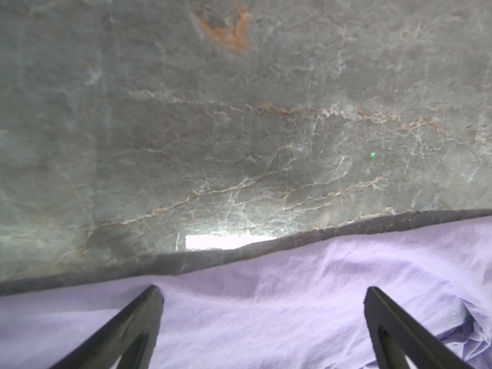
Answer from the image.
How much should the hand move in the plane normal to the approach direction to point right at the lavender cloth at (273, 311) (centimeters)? right: 0.8 cm and down: 4.0 cm
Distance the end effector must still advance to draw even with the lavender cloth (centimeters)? about 2.0 cm
